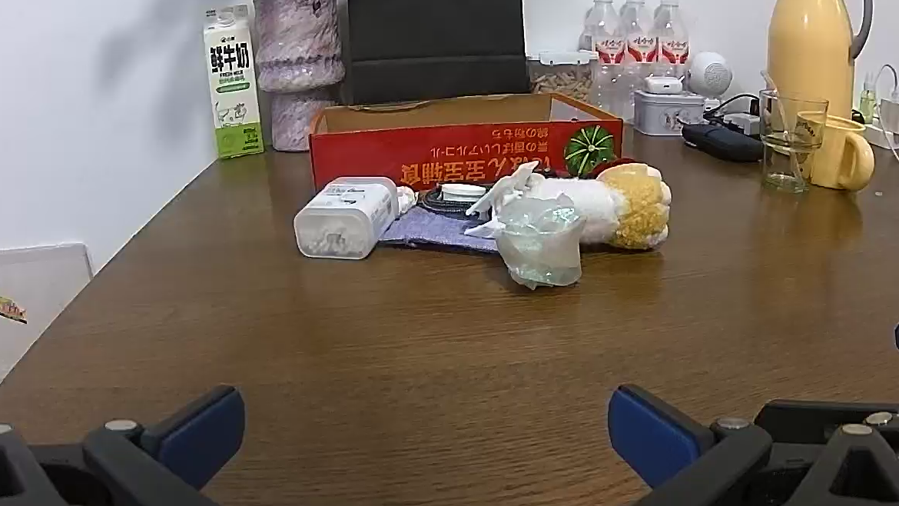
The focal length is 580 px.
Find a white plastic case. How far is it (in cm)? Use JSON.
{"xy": [345, 219], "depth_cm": 43.3}
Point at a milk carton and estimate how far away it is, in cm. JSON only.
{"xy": [233, 84], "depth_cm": 79.2}
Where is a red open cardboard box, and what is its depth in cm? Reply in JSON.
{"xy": [472, 142], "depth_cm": 55.3}
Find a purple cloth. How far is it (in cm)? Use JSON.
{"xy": [433, 227], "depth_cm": 47.2}
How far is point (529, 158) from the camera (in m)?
0.566
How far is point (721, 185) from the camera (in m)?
0.578
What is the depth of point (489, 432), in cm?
25.5
